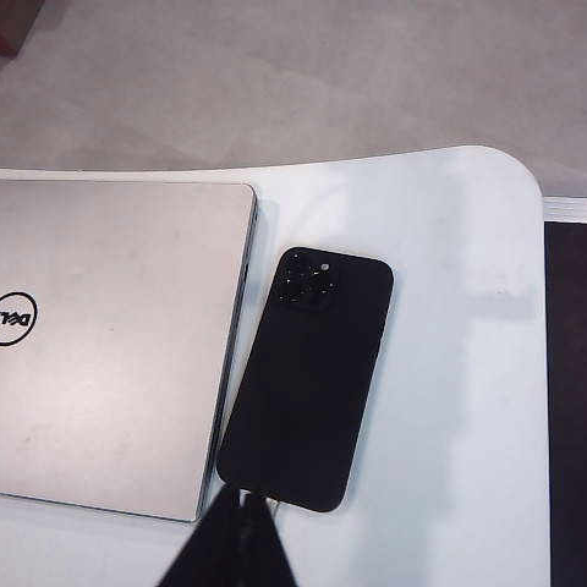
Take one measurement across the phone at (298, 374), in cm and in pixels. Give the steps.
Real size: about 8.0 cm
Opposite edges: (247, 362), (368, 391)
Apparent size = sqrt((368 - 247)^2 + (391 - 362)^2) = 124 px
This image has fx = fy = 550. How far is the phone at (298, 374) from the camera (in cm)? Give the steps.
Distance = focal length * real size / apparent size = 550 * 8.0 / 124 = 35.5 cm
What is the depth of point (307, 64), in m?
1.367
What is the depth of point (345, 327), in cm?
35.7
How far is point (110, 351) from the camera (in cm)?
37.4
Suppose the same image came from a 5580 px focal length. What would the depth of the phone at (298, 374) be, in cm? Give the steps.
Distance = focal length * real size / apparent size = 5580 * 8.0 / 124 = 360.0 cm
